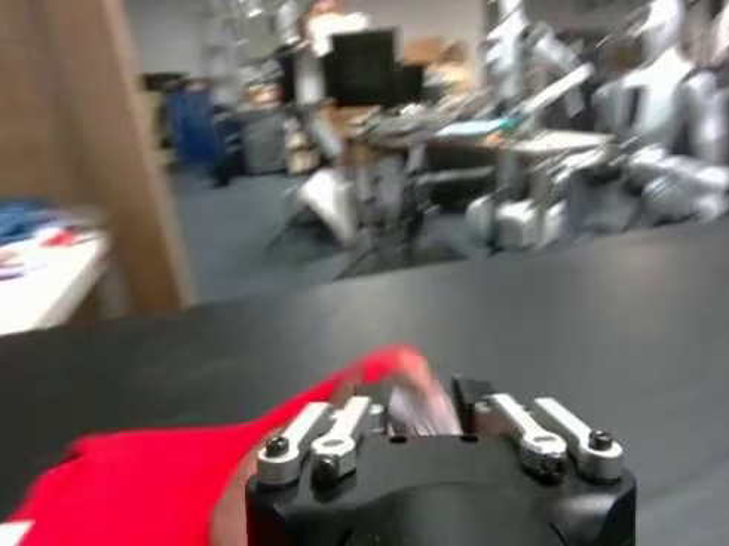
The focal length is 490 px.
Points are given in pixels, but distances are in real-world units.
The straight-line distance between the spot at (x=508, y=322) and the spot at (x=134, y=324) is 41 centimetres.
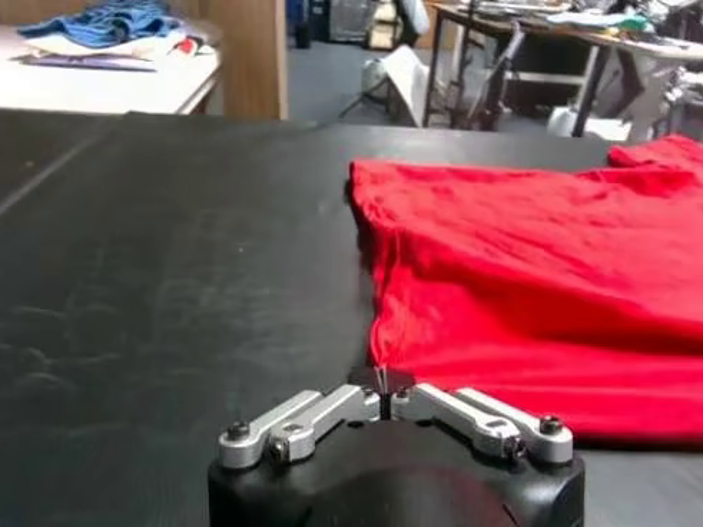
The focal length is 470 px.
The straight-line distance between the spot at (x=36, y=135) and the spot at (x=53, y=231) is 22 centimetres.
